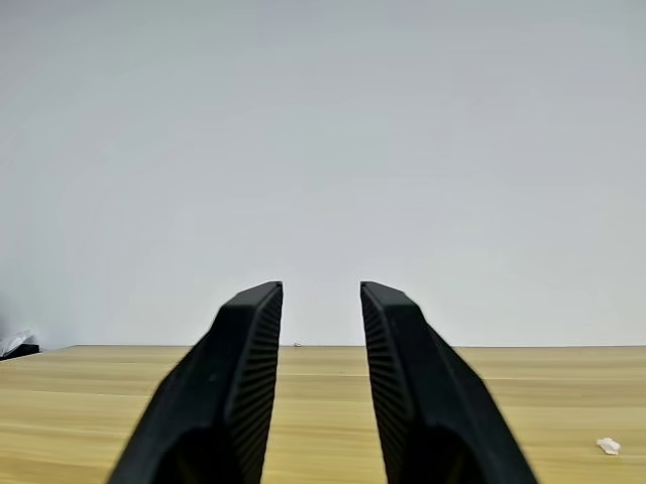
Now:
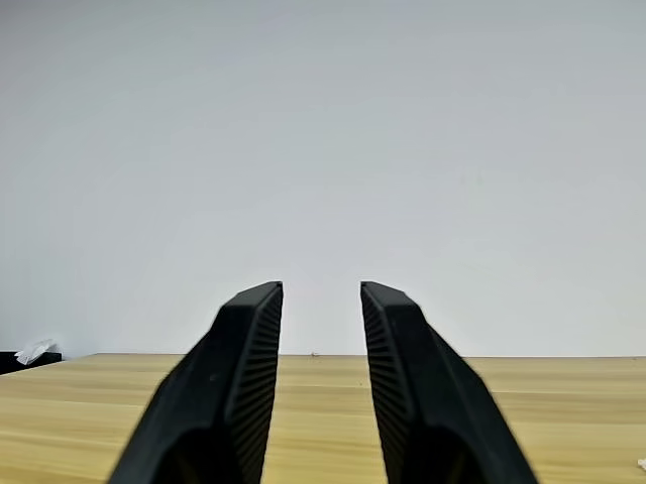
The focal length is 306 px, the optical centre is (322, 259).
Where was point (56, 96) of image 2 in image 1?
[35, 89]
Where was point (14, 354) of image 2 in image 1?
out of view
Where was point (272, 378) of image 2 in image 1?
on the gripper
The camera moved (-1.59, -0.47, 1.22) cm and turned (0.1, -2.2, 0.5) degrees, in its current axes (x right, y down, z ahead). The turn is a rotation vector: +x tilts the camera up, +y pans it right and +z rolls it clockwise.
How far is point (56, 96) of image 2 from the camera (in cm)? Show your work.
Match in image 1: (35, 89)
Lens distortion: small
With the camera's turn undone = (35, 89) rotated by (-0.1, 2.2, -0.5) degrees = (55, 98)
Parallax in y = 98 - 96 = 2 px, too small to triangulate
Depth: about 80.0 cm
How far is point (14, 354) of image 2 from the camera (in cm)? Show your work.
Match in image 1: out of view, so can't triangulate
Depth: about 84.3 cm
